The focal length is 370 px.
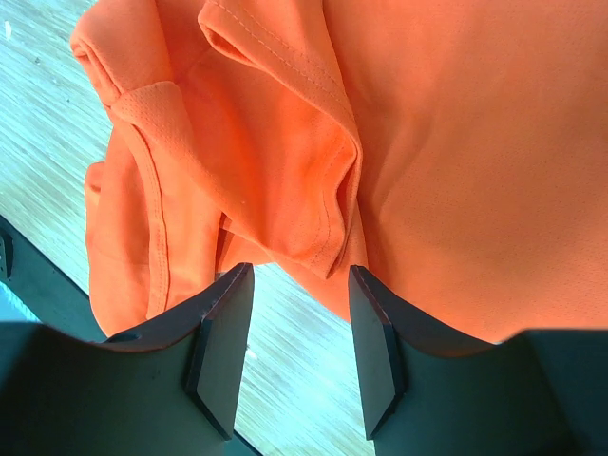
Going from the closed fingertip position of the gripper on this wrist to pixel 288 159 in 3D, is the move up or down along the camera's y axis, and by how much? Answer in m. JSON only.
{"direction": "up", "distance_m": 0.052}

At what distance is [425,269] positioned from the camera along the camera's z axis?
176 millimetres

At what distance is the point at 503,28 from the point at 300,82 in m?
0.074

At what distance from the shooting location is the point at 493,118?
14.3 cm

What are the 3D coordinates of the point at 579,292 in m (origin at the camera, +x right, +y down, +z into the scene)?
(0.110, 0.026, 0.148)

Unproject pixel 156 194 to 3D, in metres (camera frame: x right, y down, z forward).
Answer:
(-0.096, -0.021, 0.238)

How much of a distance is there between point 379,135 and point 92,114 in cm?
24.9

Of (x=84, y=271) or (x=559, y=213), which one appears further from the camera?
(x=84, y=271)

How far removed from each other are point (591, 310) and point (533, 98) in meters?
0.087

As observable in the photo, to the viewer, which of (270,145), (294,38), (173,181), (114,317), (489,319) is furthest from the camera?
(114,317)

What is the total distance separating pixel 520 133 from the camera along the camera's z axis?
0.141 metres

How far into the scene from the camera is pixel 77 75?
0.961 feet

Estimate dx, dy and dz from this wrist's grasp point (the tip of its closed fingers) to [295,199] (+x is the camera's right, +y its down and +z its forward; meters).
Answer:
(-0.002, -0.032, 0.039)

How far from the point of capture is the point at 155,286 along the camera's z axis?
256 mm

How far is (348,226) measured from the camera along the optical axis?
171mm

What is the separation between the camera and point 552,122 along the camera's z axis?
0.134 m

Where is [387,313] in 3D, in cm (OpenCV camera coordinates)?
(2.0, 2.1, 9.3)

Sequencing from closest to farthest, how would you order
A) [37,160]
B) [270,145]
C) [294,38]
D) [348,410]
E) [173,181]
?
[294,38], [270,145], [173,181], [348,410], [37,160]

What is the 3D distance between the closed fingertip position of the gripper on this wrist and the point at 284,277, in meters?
0.097

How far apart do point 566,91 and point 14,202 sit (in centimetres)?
51.2

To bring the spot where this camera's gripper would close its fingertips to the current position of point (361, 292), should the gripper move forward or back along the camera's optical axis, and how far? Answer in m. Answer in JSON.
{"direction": "back", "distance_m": 0.034}

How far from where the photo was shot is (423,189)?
0.540 ft

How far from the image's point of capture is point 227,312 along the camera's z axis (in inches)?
4.00

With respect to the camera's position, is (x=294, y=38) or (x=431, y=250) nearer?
(x=294, y=38)

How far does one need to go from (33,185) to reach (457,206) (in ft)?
1.361

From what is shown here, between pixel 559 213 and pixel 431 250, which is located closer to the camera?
pixel 559 213

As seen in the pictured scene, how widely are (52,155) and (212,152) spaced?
0.268m
